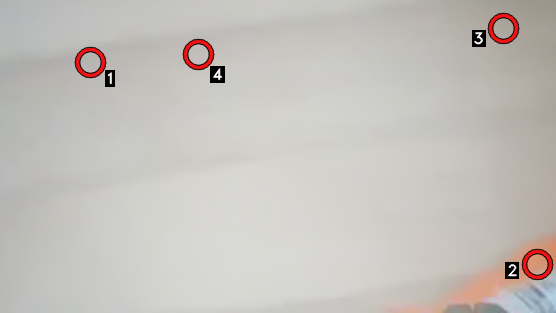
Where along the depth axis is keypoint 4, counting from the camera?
15.2 cm
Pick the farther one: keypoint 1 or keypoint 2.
keypoint 1
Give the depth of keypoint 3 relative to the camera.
15.3 cm
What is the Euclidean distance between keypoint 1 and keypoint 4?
2.2 cm
